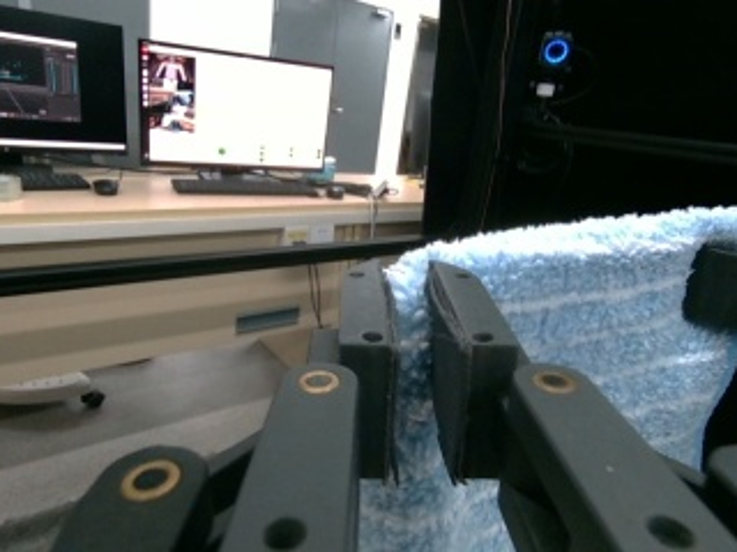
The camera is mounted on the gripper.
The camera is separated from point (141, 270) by 0.91 meters.
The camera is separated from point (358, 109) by 4.66 meters.
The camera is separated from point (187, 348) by 1.40 meters.
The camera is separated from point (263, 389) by 1.83 meters.
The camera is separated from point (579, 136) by 1.26 meters.
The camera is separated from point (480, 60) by 1.27 meters.
